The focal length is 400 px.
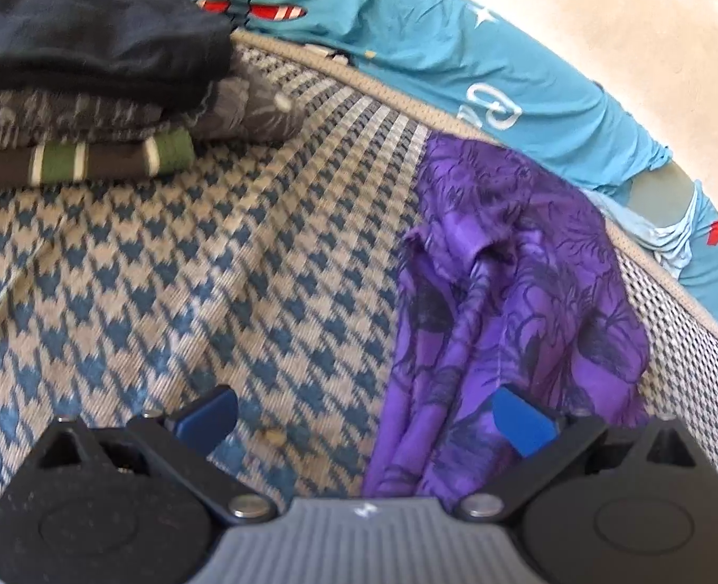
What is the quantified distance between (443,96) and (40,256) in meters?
0.463

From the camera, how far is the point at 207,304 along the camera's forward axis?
0.178m

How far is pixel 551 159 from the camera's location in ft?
1.555

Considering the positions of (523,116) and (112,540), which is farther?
(523,116)

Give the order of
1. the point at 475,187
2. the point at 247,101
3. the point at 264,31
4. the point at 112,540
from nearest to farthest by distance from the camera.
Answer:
the point at 112,540
the point at 247,101
the point at 475,187
the point at 264,31

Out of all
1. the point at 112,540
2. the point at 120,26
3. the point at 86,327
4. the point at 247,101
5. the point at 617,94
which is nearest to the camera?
the point at 112,540

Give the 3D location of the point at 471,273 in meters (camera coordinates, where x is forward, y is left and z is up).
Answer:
(0.249, -0.073, 0.012)

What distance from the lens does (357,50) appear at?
16.62 inches

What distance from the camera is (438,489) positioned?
0.478 ft

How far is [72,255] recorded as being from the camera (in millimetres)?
163

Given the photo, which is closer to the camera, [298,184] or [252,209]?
[252,209]

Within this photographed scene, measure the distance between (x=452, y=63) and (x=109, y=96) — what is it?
0.401m

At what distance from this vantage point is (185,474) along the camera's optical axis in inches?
2.66

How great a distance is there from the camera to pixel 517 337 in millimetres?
199

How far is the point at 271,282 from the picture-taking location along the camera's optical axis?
0.696ft

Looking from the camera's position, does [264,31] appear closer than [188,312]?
No

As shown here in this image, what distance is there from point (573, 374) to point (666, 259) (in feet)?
1.559

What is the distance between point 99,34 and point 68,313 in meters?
0.169

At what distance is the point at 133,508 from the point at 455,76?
20.57 inches

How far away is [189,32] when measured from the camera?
18.6 cm

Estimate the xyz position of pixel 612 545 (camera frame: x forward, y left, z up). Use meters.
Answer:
(0.043, -0.040, -0.040)

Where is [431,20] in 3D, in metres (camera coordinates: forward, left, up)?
(0.406, -0.090, 0.343)

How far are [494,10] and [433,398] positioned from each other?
1.820 ft
